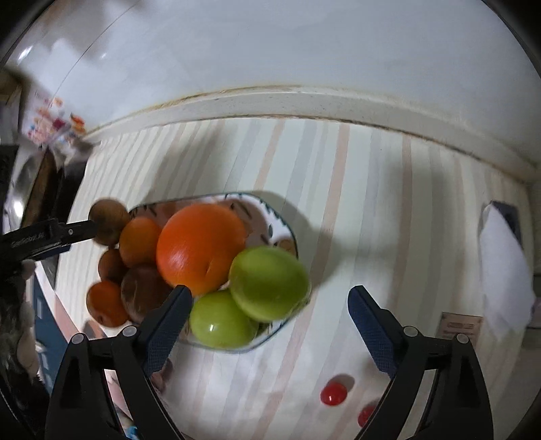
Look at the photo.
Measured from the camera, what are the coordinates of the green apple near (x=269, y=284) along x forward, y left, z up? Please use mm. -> (128, 0, -35)
